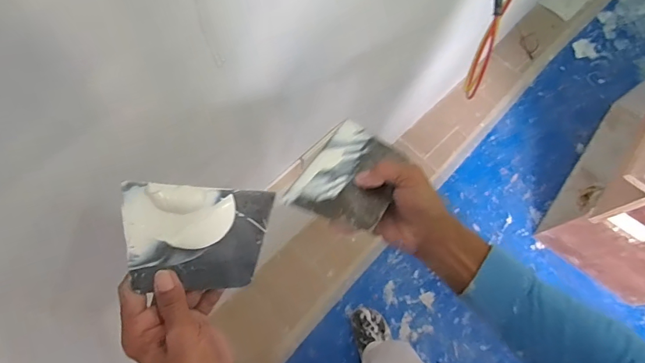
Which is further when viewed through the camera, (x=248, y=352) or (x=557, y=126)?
(x=557, y=126)

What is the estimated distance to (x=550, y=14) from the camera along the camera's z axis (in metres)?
1.92

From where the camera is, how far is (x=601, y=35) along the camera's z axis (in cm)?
195.1

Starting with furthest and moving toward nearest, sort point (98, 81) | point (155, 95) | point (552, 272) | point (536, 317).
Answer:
point (552, 272) > point (536, 317) > point (155, 95) > point (98, 81)

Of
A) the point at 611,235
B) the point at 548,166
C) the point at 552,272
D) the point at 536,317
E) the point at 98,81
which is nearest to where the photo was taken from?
the point at 98,81

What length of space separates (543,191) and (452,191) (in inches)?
14.36

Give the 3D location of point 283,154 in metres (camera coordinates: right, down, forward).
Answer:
(-0.080, -0.054, 0.813)

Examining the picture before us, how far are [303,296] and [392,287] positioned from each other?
0.31 m

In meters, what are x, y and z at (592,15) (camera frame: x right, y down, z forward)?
(1.302, -0.807, 2.017)

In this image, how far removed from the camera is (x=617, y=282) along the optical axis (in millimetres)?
1435

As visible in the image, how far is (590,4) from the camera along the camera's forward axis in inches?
80.31

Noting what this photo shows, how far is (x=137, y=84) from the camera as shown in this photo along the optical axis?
0.34 metres

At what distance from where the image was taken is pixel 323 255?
57.77 inches

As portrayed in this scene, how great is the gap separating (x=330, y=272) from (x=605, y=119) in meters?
1.37

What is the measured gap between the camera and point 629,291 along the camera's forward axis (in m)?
1.44

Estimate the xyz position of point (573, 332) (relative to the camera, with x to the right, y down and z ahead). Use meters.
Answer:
(0.224, 0.134, 0.392)

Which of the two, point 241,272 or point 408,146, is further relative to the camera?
point 408,146

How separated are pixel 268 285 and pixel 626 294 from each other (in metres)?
1.21

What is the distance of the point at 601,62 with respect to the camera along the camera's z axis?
1917 millimetres

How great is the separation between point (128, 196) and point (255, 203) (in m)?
0.12

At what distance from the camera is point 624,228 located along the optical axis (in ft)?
4.10

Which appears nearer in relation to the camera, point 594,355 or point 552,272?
point 594,355

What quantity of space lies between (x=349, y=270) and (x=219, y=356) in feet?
3.73
